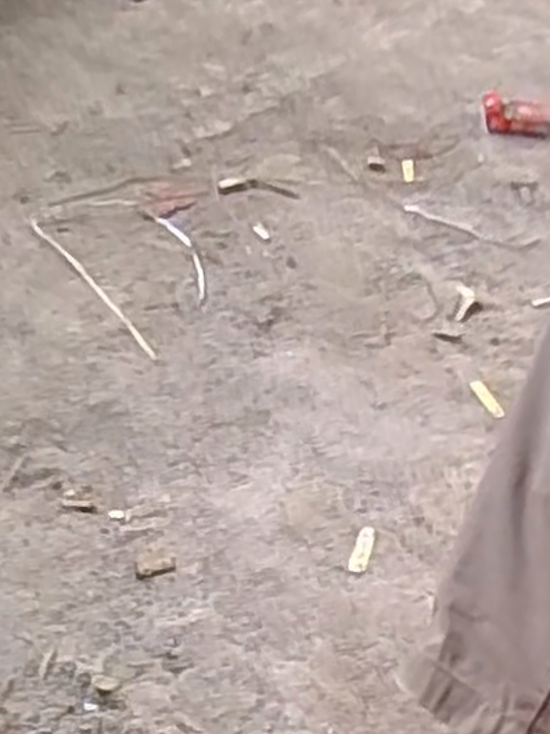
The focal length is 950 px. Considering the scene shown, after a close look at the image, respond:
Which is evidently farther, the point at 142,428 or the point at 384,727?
the point at 142,428

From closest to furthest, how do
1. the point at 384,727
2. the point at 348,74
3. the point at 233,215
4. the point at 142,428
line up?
the point at 384,727
the point at 142,428
the point at 233,215
the point at 348,74

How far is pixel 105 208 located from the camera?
49.73 inches

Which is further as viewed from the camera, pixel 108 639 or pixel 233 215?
pixel 233 215

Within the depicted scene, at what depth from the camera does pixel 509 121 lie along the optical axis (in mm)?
1550

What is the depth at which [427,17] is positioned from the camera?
1.858m

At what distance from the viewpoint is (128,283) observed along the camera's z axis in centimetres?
116.1

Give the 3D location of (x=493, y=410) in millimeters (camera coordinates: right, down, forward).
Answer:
(231, 51, 1067)

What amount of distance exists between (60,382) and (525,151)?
2.739 ft

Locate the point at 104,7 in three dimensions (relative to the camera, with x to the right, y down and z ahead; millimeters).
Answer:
(-300, -605, 1758)

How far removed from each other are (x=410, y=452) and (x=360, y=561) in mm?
161

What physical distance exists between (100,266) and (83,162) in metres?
0.224

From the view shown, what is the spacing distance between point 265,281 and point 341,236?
0.501 ft

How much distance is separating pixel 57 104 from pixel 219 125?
0.239 meters

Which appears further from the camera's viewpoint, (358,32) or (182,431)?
(358,32)

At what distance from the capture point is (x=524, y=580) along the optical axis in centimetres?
55.7

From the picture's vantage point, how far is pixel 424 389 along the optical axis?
1.066m

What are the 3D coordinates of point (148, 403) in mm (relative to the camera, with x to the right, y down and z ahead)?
(-133, 39, 1005)

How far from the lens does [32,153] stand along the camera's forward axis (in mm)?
1350

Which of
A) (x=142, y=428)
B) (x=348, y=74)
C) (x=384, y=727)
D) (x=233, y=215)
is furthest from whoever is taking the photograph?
(x=348, y=74)

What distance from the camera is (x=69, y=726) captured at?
0.695m

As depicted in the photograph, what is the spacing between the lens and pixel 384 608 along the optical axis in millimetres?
819

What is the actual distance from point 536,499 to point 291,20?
138.6 cm
